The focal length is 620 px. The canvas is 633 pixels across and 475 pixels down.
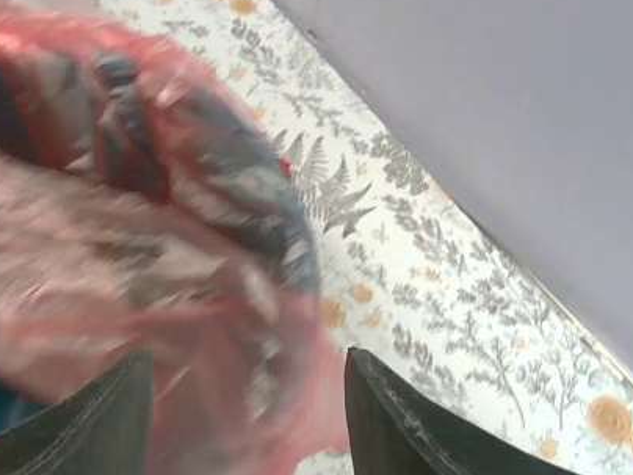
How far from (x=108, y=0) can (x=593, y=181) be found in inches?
21.33

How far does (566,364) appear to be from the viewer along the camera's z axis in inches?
21.93

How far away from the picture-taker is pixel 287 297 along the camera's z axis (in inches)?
9.16

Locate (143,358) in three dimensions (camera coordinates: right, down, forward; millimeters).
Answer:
(-39, 27, 135)

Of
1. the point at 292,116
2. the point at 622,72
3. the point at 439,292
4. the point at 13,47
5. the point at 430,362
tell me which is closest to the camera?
the point at 13,47

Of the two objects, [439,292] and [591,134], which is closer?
[591,134]

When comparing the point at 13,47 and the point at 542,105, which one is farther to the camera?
the point at 542,105

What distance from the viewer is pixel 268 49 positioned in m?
0.696

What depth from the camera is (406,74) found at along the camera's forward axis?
2.057 ft

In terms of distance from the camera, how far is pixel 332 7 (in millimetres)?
669

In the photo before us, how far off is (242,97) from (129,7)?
18.3 cm

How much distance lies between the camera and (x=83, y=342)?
197mm

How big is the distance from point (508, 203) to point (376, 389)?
20.24 inches

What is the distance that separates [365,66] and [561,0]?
0.775ft

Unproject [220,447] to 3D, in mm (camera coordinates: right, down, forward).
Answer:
(-32, 70, 199)

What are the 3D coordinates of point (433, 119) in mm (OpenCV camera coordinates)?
(113, -114, 629)

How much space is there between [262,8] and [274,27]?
0.106 feet

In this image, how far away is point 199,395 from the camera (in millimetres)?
202

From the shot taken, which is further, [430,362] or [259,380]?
[430,362]

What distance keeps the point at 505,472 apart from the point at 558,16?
0.466 m

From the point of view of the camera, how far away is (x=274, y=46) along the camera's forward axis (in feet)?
2.299

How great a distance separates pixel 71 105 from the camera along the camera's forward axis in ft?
0.887

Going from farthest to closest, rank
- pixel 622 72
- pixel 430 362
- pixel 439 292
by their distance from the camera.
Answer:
pixel 439 292 > pixel 430 362 > pixel 622 72
